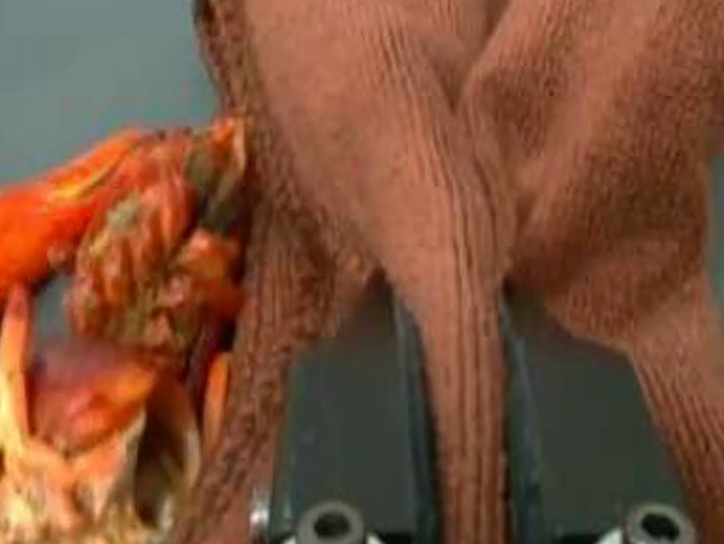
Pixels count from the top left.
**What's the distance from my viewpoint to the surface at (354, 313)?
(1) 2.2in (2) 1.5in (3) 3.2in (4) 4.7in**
(4) 4.7in

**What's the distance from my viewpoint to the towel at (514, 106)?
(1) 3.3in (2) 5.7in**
(2) 5.7in

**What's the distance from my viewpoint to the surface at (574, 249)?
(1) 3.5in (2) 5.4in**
(2) 5.4in

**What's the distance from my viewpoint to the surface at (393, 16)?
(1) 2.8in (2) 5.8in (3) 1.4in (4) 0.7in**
(2) 5.8in

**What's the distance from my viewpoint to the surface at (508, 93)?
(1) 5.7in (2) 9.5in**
(1) 5.7in

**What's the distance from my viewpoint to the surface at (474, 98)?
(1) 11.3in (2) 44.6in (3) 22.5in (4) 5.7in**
(4) 5.7in

